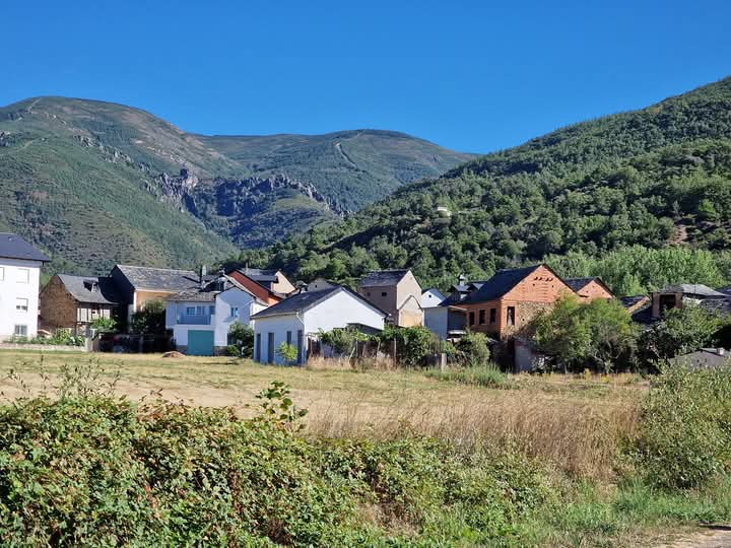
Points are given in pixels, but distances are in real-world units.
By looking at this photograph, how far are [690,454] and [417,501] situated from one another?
205 inches

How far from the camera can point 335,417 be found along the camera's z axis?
1253 centimetres

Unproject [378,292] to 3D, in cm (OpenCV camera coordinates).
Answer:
(109, 162, 7556)

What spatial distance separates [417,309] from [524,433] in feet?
195

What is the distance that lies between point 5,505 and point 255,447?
2.84m

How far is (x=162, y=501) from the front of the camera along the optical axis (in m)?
7.71

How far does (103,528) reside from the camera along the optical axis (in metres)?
7.09

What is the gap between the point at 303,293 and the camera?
2146 inches

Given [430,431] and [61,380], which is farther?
[430,431]

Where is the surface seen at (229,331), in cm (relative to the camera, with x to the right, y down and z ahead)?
(-1028, 435, 6650)

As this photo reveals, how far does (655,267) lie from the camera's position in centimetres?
7525

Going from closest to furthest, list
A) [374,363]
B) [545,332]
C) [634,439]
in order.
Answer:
[634,439]
[374,363]
[545,332]

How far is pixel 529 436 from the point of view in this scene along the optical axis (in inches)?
527

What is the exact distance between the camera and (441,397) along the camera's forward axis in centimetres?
1964

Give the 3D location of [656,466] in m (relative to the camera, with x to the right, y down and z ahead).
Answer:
(4.49, 2.97, 13.52)

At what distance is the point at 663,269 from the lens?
74688 mm

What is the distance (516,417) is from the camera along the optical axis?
1357 centimetres

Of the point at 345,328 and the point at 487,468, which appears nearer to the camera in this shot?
the point at 487,468

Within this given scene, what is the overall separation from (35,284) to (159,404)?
6896 centimetres

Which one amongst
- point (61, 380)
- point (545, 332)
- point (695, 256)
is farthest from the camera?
point (695, 256)

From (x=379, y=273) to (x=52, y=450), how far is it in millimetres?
70250

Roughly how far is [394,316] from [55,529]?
2576 inches

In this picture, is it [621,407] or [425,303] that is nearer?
[621,407]
